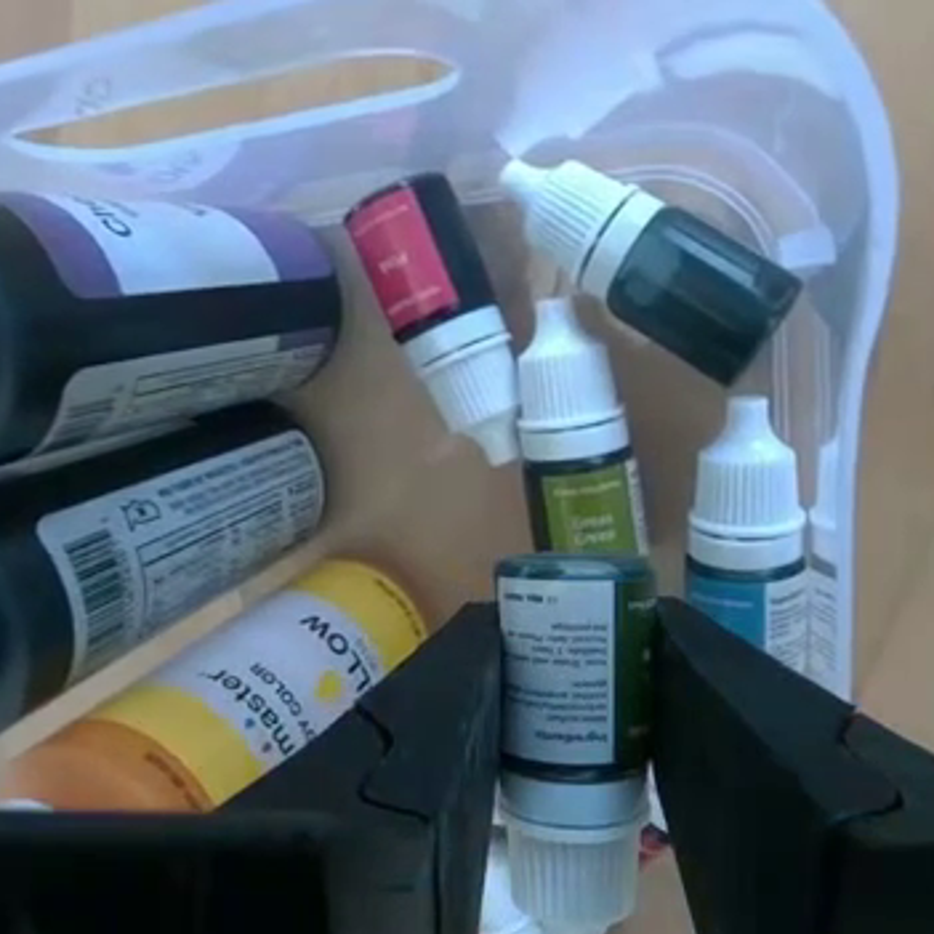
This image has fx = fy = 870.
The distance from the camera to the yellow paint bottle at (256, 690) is 13 centimeters.
